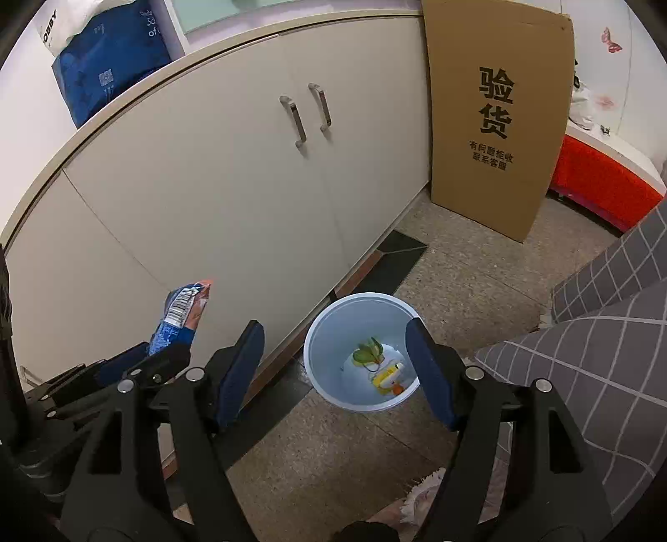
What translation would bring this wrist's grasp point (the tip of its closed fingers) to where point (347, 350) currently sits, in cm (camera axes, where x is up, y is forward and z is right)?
(-21.0, 52.7, 3.2)

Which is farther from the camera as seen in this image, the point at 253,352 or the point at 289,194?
the point at 289,194

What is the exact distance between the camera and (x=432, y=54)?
1.778ft

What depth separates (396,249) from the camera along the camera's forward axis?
0.91 meters

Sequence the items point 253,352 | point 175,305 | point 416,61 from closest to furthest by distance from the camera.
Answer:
1. point 253,352
2. point 175,305
3. point 416,61

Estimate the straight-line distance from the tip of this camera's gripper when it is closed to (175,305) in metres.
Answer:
0.11

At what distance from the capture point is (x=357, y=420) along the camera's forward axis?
23.30 inches

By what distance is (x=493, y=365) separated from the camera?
23.5 centimetres

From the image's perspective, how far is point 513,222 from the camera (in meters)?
0.77

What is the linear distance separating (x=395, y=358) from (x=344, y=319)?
0.20 meters

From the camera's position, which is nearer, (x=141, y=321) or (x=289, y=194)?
(x=141, y=321)

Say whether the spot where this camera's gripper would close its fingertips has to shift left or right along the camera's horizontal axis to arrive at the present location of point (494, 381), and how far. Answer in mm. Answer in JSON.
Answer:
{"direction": "right", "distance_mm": 52}

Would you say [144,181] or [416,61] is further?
[416,61]

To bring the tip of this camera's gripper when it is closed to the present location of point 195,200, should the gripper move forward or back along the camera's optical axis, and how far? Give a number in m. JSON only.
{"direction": "forward", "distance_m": 0.217}

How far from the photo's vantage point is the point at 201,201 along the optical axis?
35.4 cm

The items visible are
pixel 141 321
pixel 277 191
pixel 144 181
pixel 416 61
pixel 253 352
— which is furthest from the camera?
pixel 416 61

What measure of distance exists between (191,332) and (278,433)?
647 mm

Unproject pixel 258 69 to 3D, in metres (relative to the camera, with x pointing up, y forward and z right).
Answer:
(0.294, 0.311, -0.119)

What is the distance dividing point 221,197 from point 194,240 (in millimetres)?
83

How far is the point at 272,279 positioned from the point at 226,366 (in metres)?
0.49

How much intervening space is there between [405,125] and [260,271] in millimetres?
584

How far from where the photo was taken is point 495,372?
226 millimetres

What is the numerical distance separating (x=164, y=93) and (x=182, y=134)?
0.07 meters

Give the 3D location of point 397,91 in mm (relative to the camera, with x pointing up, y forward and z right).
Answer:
(447, 577, 169)

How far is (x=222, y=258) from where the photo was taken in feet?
1.42

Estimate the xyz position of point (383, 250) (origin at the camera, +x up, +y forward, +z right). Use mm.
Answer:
(26, 918, 176)

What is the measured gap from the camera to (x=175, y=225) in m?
0.34
